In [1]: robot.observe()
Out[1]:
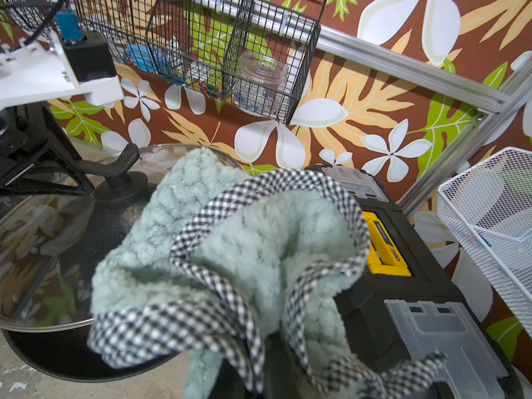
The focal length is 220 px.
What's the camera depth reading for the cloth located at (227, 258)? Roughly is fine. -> 7 centimetres
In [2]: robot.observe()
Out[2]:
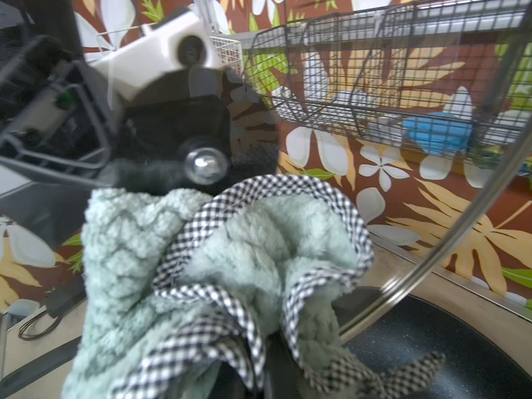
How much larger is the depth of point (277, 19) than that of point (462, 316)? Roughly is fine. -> 8 centimetres
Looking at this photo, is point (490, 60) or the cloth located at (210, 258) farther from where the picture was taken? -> point (490, 60)
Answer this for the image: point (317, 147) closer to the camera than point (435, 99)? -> nope
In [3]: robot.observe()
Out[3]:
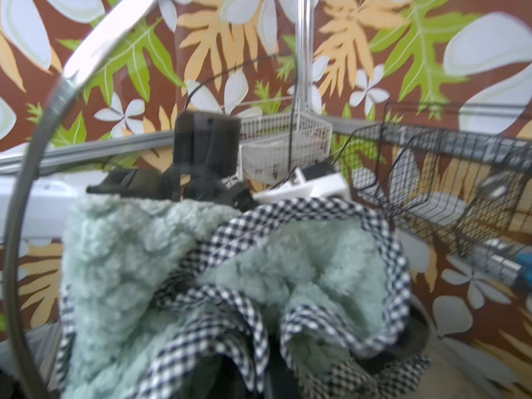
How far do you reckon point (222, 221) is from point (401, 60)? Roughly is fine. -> 53 centimetres
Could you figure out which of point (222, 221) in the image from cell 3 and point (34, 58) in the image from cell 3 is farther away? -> point (34, 58) in the image from cell 3
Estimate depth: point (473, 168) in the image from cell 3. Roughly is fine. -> 39 centimetres
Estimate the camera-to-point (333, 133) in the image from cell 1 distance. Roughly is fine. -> 53 centimetres
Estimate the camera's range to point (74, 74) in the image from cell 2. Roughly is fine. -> 11 centimetres
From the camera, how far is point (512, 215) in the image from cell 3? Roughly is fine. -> 37 centimetres
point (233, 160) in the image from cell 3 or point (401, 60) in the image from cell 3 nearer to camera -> point (233, 160) in the image from cell 3
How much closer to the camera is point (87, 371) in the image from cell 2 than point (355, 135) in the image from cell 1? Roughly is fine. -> 46 centimetres
